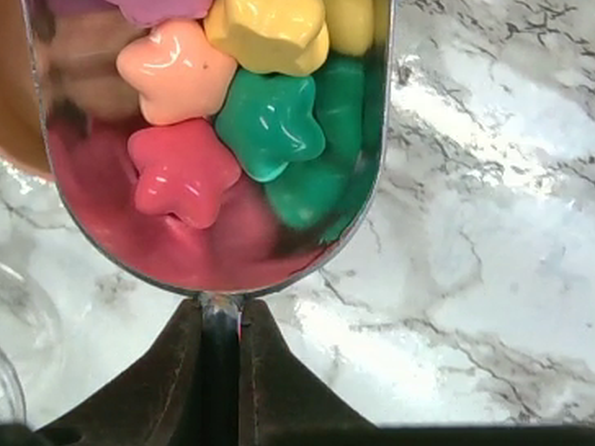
**What's the spatial distance between the surface at (93, 327) and the surface at (322, 311)? No need to be exact.**
About 4 inches.

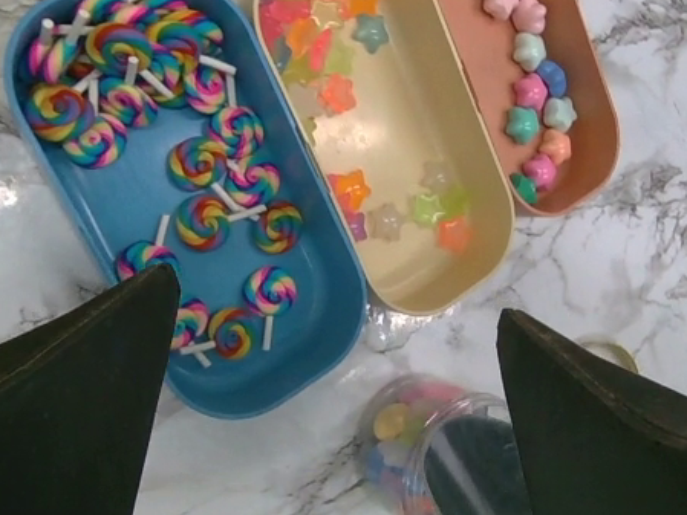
**What's the spatial distance between the surface at (228, 425) and the surface at (126, 364)? No need to be exact.**
About 8 inches.

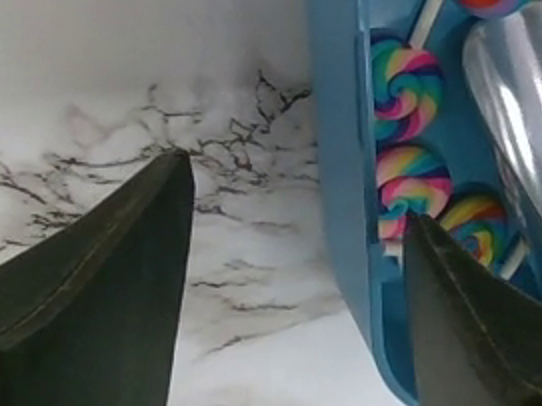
**What's the spatial distance between the surface at (255, 347) and the surface at (325, 271)? No need to be exact.**
About 1 inch.

